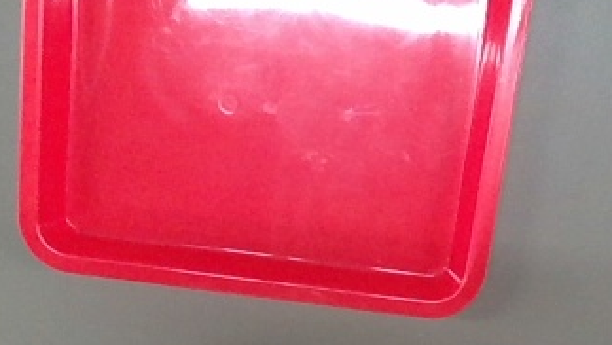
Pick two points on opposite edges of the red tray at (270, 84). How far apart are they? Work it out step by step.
True span ≈ 32.9 cm
Edges: (23, 65), (508, 127)
Span in pixels = √((508 - 23)² + (127 - 65)²) = 489 px
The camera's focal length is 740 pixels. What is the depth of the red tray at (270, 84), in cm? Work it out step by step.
Distance = focal length × true span / span in pixels = 740 × 32.9 / 489 = 49.8 cm
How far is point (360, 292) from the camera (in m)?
0.526
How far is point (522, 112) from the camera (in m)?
0.523
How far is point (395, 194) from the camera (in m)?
0.537
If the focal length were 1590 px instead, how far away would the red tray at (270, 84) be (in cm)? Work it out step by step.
Distance = focal length × true span / span in pixels = 1590 × 32.9 / 489 = 107.0 cm
